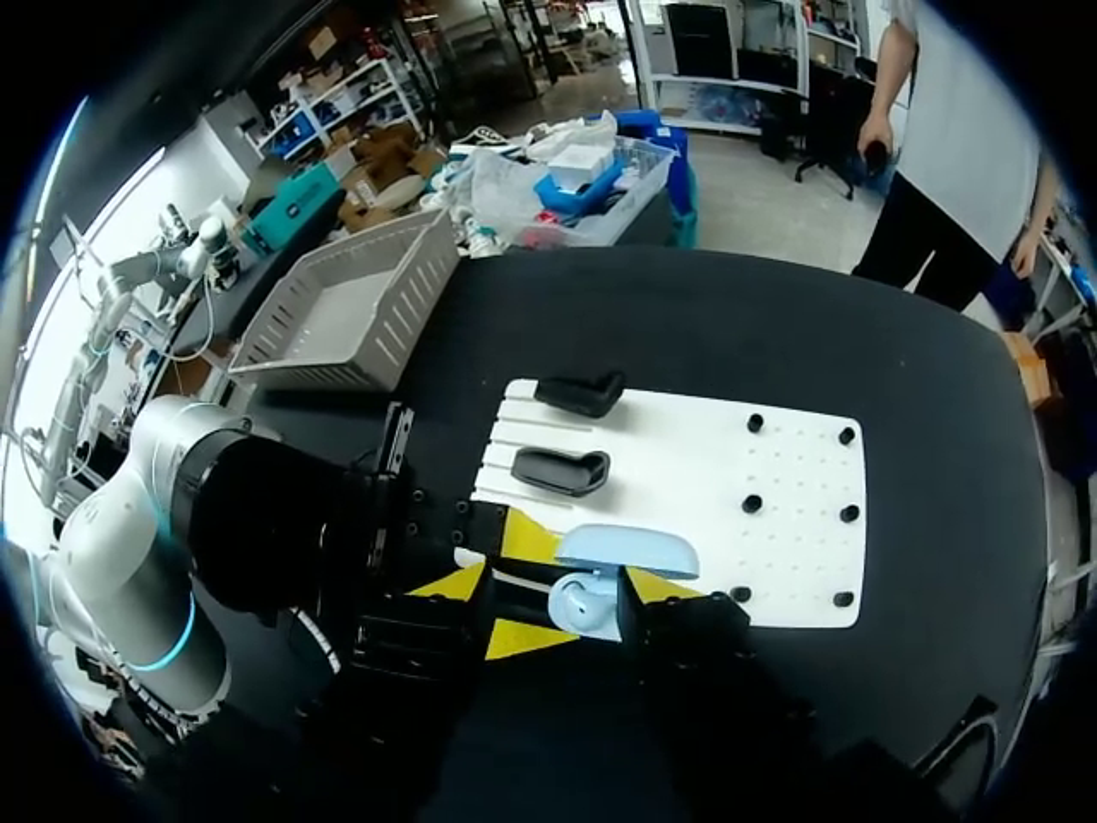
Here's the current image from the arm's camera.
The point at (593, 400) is 33 millimeters above the table.
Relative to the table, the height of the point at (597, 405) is 31 millimeters.
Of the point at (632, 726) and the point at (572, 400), the point at (632, 726) is lower.
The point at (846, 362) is 0 millimeters above the table.
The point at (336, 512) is 134 millimeters above the table.
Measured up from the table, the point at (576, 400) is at 33 millimeters.
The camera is 250 millimeters above the table.
